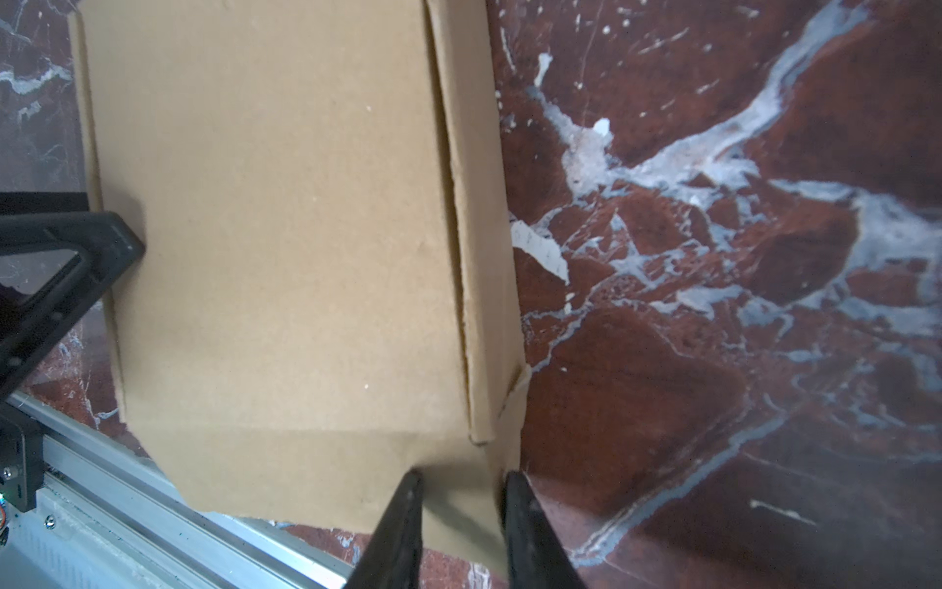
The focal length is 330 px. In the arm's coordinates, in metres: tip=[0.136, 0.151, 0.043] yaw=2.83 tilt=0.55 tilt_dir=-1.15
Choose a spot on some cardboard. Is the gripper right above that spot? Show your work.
Cardboard: at (296, 140)
Spot straight below the gripper: (461, 485)
Gap right in the picture ≈ -0.044 m
Gap up in the picture ≈ 0.091 m
Picture right, in the arm's axes = (cos(yaw), sin(yaw)) = (cos(2.83), sin(2.83)) = (-0.952, 0.307)
Picture up, in the arm's axes = (-sin(yaw), cos(yaw)) = (-0.307, -0.952)
Move = gap right · picture right + gap up · picture up = -0.044 · (-0.952, 0.307) + 0.091 · (-0.307, -0.952) = (0.014, -0.100) m
New position = tip + move = (0.136, 0.151) + (0.014, -0.100) = (0.150, 0.051) m
Distance to move = √(0.014² + (-0.100)²) = 0.101 m
Lined up (within 0.02 m)? 0.101 ≥ 0.02, so no
